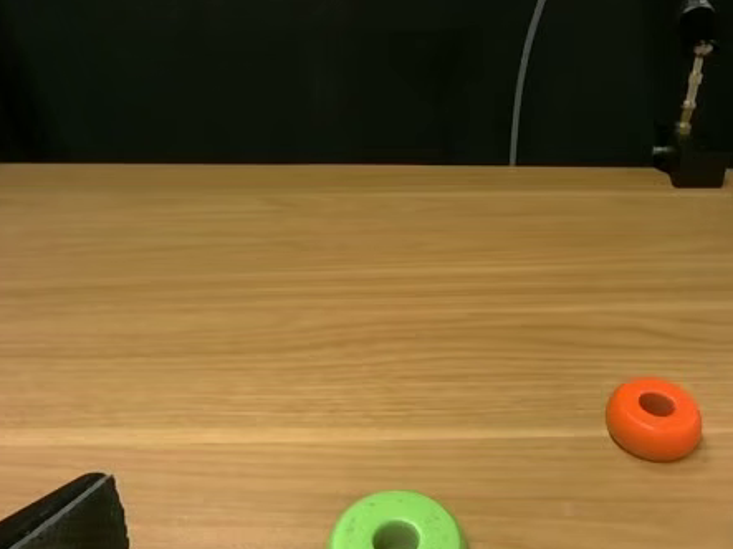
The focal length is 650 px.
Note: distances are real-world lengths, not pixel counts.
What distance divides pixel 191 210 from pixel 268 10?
0.236 m

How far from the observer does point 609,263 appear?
44.5cm

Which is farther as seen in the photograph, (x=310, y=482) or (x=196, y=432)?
(x=196, y=432)

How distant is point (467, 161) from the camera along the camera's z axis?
709 mm

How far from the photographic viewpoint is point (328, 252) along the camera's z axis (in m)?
0.467

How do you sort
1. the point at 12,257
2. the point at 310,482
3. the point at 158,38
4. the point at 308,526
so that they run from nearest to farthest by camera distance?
the point at 308,526, the point at 310,482, the point at 12,257, the point at 158,38

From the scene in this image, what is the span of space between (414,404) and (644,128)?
0.495 meters

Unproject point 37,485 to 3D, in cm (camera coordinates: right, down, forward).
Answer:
(-14.2, 9.2, 29.1)

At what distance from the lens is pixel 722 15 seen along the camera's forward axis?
62.7 centimetres

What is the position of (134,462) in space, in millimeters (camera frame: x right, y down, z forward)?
(-104, 85, 300)

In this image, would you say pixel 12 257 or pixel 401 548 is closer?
pixel 401 548

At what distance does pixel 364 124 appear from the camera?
0.693m

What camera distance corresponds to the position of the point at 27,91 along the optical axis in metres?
0.689

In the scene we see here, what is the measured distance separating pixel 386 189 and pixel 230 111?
22.5 centimetres

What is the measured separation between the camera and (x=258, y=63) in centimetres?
66.4

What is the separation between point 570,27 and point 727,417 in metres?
0.453

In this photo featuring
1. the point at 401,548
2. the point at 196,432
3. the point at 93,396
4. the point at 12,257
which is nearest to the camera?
the point at 401,548

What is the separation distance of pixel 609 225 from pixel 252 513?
35.5 cm

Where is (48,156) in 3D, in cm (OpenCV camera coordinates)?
(-34.1, -12.8, 72.4)

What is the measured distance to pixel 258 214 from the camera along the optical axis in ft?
1.718

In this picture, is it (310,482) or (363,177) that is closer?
(310,482)

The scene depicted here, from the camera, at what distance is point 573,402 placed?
324 mm

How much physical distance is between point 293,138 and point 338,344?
38.4 centimetres
